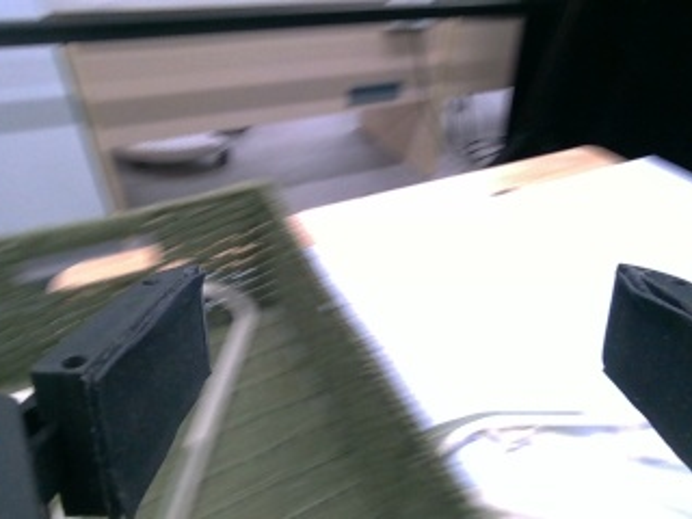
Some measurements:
* **range to the point at x=396, y=109:** 1.99 m
* **the point at x=76, y=76 z-depth:** 1.21 m
* **the point at x=130, y=273 range from camera:** 0.35 m
* **front-most of the point at x=593, y=104, the point at x=290, y=392:** The point at x=290, y=392
